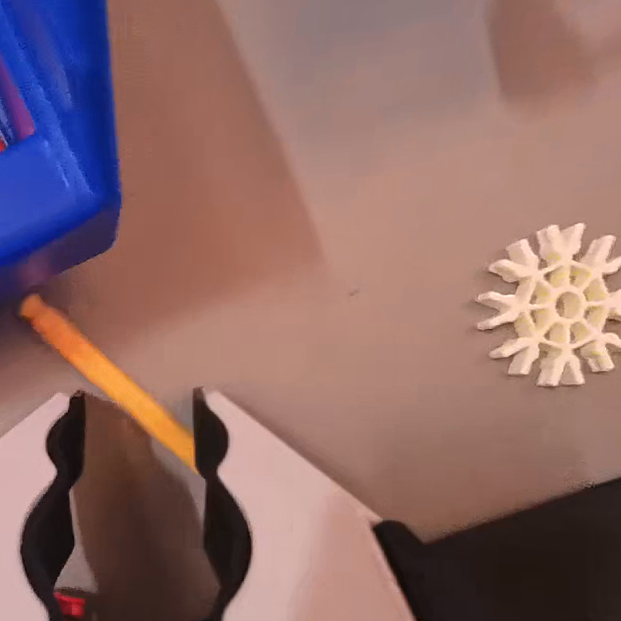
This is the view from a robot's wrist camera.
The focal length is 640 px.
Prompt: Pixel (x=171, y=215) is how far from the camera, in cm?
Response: 15.9 centimetres.

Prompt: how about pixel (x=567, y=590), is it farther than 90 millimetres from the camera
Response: Yes.

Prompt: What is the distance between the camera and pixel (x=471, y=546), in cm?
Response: 15.7 centimetres.

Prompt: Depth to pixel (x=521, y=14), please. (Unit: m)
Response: 0.191 metres.

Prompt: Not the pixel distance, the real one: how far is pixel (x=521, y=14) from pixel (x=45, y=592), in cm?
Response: 17.3 centimetres.

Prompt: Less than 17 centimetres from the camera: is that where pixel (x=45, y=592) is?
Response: Yes.

